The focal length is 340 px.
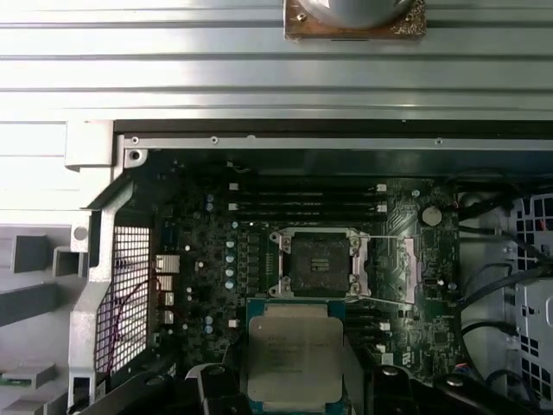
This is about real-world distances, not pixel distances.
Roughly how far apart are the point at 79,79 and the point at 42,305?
25.5cm

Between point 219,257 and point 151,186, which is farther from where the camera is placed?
point 219,257

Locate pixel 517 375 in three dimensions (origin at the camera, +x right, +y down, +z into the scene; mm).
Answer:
(248, 169, 347)

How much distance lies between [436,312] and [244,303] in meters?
0.195

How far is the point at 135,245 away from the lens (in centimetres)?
29.1

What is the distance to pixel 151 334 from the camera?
12.63 inches

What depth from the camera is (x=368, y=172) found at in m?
0.342

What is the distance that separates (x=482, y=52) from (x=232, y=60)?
0.284m

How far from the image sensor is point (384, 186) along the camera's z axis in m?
0.338

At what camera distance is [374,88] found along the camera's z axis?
0.383m

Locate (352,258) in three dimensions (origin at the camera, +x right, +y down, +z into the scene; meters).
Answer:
(0.079, 0.048, 0.348)

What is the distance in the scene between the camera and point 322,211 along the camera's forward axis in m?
0.353

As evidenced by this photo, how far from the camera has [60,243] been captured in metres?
0.377

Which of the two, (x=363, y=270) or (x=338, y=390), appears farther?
(x=363, y=270)

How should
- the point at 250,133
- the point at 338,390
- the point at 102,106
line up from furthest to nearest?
the point at 102,106, the point at 250,133, the point at 338,390

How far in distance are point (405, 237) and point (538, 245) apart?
0.456 feet

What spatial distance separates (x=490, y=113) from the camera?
1.234 ft

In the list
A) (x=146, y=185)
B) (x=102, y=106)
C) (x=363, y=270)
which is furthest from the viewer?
(x=102, y=106)

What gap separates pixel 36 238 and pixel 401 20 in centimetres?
46.3

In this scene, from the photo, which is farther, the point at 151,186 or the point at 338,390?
the point at 151,186

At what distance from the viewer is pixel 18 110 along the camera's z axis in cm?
39.5

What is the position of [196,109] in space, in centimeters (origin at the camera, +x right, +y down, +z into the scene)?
(-8.9, -11.5, 38.8)

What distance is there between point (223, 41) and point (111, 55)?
13.2 cm
